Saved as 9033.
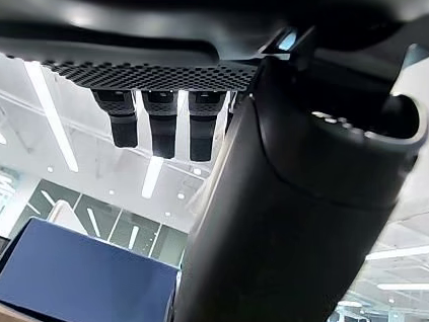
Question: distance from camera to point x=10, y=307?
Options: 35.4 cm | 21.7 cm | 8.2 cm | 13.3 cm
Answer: 13.3 cm

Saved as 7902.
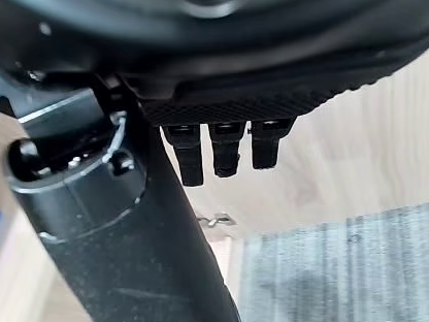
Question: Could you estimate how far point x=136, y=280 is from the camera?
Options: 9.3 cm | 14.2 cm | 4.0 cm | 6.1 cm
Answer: 6.1 cm

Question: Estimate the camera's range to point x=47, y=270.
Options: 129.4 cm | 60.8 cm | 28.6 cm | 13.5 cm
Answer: 28.6 cm

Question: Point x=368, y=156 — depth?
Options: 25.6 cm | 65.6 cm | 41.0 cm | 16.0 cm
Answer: 41.0 cm

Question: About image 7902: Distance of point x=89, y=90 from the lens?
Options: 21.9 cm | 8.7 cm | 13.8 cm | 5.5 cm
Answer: 5.5 cm

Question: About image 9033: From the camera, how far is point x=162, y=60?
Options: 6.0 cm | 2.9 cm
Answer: 6.0 cm

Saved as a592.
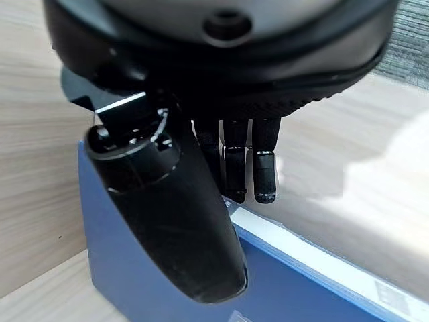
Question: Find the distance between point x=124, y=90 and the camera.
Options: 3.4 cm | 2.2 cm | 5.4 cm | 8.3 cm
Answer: 5.4 cm

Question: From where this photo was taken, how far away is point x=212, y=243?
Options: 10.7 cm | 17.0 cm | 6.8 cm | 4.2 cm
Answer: 6.8 cm

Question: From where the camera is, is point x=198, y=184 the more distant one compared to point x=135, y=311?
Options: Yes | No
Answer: No

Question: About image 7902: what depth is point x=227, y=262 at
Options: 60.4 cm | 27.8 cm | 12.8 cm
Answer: 60.4 cm

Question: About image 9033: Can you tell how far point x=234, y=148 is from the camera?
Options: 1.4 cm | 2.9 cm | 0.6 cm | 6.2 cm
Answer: 6.2 cm

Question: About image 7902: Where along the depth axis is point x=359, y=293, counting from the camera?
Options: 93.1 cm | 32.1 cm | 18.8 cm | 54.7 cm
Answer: 54.7 cm

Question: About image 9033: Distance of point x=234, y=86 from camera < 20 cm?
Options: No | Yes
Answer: Yes

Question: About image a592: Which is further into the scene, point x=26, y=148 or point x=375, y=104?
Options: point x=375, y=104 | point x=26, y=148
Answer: point x=26, y=148

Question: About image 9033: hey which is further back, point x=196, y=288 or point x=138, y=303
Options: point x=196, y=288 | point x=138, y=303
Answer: point x=138, y=303

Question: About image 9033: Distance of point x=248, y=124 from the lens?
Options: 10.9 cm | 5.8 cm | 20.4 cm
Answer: 5.8 cm

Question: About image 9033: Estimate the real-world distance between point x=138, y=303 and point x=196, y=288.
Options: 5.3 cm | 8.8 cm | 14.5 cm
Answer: 8.8 cm

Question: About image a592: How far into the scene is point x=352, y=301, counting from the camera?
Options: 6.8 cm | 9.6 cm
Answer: 9.6 cm

